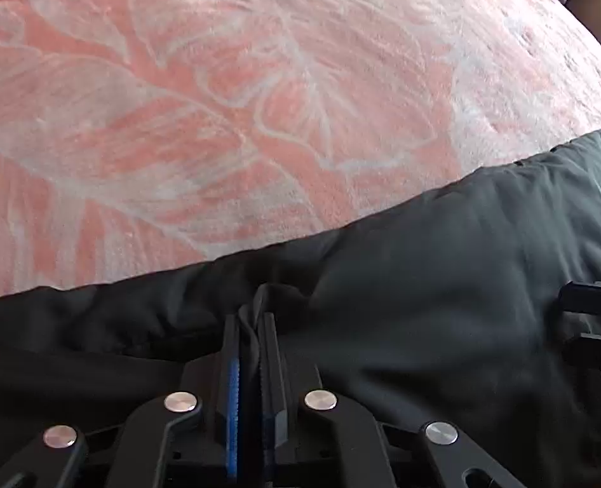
Estimate depth: pixel <405, 56>. [mm] Roughly is fine. Return JSON. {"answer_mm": 267}
What depth would a depth sensor at the camera report for pixel <331, 44>? [mm] Roughly is fine. Return JSON. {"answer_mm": 248}
Distance of pixel <219, 208> from the lens? [mm] Roughly is fine. Return JSON. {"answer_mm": 172}
